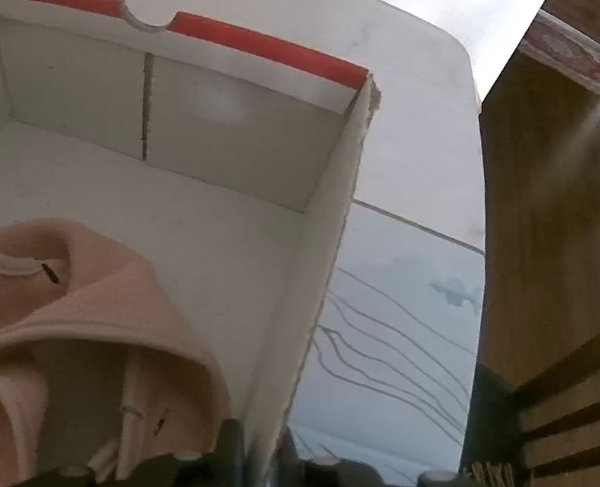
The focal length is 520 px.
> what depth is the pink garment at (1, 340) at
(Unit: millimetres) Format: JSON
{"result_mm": 158}
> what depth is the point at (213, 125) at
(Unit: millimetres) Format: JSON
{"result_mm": 266}
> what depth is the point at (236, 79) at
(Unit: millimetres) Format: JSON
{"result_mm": 239}
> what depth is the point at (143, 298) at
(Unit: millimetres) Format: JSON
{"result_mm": 199}
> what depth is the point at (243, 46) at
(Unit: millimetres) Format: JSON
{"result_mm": 224}
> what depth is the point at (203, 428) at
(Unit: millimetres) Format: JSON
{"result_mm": 190}
